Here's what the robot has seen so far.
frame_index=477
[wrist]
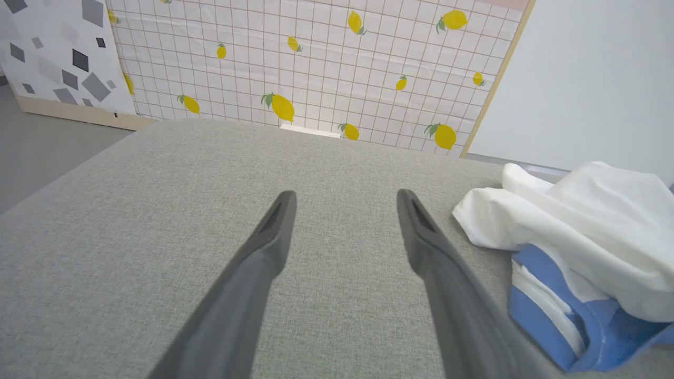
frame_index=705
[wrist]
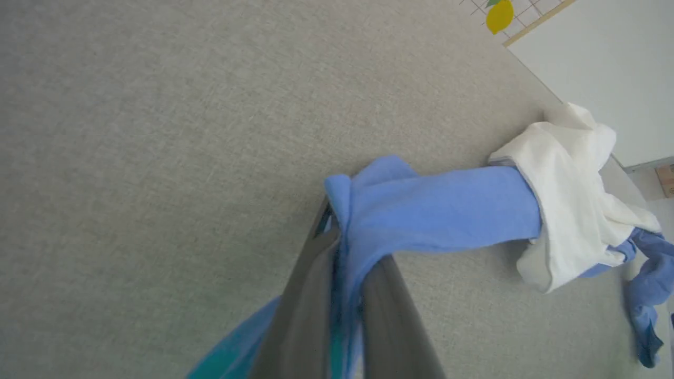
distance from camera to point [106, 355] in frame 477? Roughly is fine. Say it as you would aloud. six inches
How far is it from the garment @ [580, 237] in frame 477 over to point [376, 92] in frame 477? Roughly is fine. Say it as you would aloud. thirty inches
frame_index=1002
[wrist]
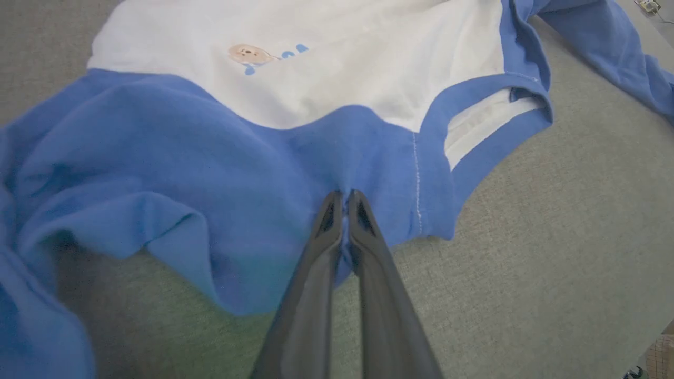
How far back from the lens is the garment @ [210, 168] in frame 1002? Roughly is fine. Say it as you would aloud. five inches
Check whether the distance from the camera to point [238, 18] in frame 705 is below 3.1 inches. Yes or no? no
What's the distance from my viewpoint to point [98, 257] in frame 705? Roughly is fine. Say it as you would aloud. five inches
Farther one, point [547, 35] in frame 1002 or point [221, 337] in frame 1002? point [547, 35] in frame 1002
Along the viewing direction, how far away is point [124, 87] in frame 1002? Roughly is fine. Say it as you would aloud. four inches
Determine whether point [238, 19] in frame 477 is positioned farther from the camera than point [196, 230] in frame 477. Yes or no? yes
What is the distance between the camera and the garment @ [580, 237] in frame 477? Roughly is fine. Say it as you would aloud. seven inches
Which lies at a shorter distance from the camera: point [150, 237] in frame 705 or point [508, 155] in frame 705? point [150, 237] in frame 705
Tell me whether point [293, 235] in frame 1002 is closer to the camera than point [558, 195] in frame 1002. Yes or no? yes
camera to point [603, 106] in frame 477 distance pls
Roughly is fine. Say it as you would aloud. thirty-nine inches
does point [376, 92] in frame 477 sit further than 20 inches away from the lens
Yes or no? yes
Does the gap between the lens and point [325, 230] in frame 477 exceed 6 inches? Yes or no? yes
